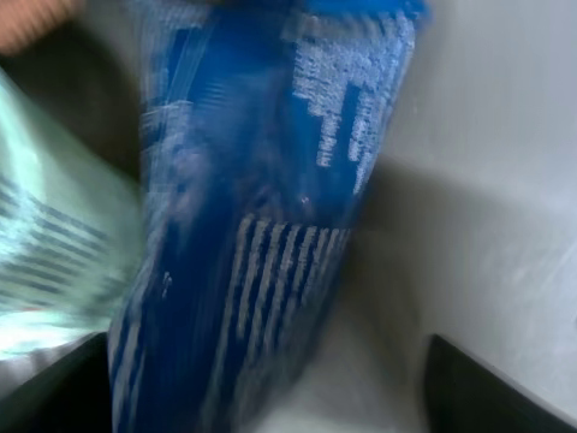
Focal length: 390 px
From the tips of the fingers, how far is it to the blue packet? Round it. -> 6 centimeters
